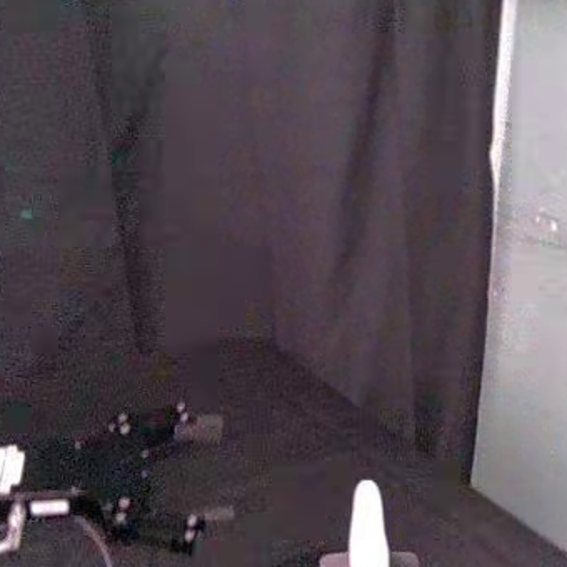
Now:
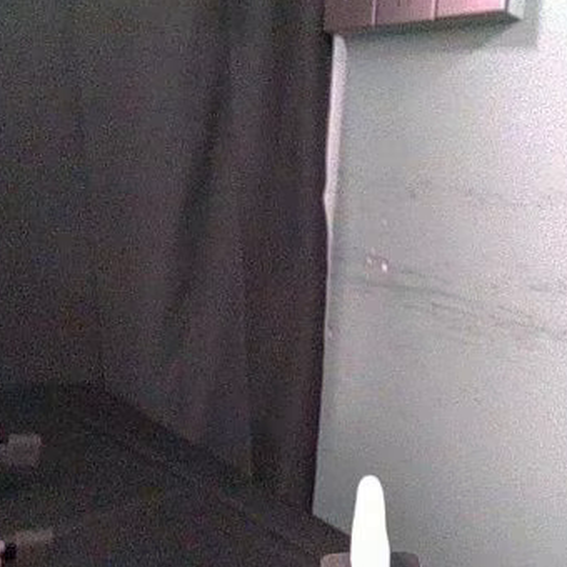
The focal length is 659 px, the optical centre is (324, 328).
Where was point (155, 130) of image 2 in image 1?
[320, 96]
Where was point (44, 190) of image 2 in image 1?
[218, 163]
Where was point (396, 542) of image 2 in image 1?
[558, 504]
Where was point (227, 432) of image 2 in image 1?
[390, 387]
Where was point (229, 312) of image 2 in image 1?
[392, 272]
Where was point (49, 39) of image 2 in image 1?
[219, 17]
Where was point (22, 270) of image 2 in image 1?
[202, 238]
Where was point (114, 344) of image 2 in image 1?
[284, 303]
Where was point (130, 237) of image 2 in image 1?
[298, 202]
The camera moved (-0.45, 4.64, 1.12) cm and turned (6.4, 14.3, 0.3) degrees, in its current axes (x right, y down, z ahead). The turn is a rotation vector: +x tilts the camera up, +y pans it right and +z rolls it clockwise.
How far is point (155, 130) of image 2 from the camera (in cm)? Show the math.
Same point in image 1: (320, 96)
Lens distortion: small
With the camera's turn undone = (320, 96) rotated by (-6.4, -14.3, -0.3) degrees = (153, 171)
Disparity in y = 171 − 130 = 41 px
Pixels from centre = 171 − 328 = -157 px
Depth = (focal length × move down − pixels from centre × move ahead) / disparity = (659 × 4.64 − (-157) × 1.12) / 41 = (3057.76 − (-175.84)) / 41 = 3233.6 / 41 = 78.9 cm
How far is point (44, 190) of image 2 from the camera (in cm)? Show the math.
Same point in image 1: (218, 163)
Lens distortion: small
With the camera's turn undone = (218, 163) rotated by (-6.4, -14.3, -0.3) degrees = (42, 231)
Disparity in y = 231 − 190 = 41 px
Pixels from centre = 231 − 328 = -97 px
Depth = (focal length × move down − pixels from centre × move ahead) / disparity = (659 × 4.64 − (-97) × 1.12) / 41 = (3057.76 − (-108.64)) / 41 = 3166.4 / 41 = 77.2 cm
